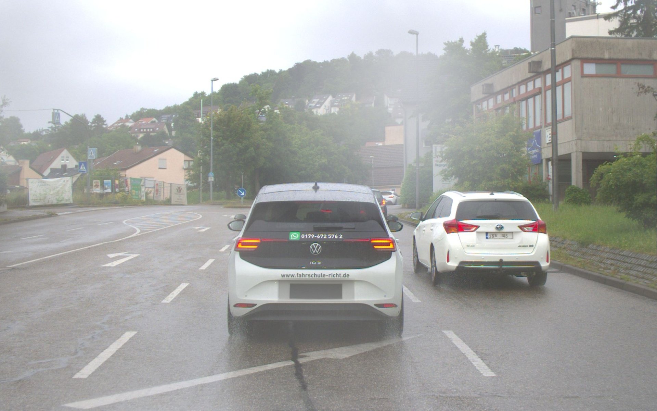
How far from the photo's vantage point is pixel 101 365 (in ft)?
32.4

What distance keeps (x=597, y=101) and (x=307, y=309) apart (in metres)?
41.3

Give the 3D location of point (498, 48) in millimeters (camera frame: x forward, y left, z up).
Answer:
(69131, -10165, 8929)

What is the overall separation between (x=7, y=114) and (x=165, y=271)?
3191cm

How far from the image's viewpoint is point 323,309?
1079 cm

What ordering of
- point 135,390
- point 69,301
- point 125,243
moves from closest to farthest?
point 135,390
point 69,301
point 125,243

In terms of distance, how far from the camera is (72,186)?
79.3m

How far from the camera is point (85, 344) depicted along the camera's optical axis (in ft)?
37.2

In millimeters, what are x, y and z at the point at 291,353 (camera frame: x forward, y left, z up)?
(10785, 324, -1389)

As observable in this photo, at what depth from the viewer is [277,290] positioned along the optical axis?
1085 centimetres

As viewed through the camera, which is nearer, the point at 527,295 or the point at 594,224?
the point at 527,295

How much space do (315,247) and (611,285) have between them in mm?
8972

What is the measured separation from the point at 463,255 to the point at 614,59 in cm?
3563

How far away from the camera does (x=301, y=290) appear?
1082 centimetres

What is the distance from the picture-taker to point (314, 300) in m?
10.8

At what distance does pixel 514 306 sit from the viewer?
588 inches

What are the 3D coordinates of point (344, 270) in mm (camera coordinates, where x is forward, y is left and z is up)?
(10966, -169, -645)

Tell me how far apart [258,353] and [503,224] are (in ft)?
22.6

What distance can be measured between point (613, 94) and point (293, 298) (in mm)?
41864

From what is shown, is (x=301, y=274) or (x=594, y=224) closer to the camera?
(x=301, y=274)

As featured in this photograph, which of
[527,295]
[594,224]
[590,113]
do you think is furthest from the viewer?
[590,113]

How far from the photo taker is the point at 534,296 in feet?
54.7

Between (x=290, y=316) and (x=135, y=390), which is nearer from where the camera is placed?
(x=135, y=390)
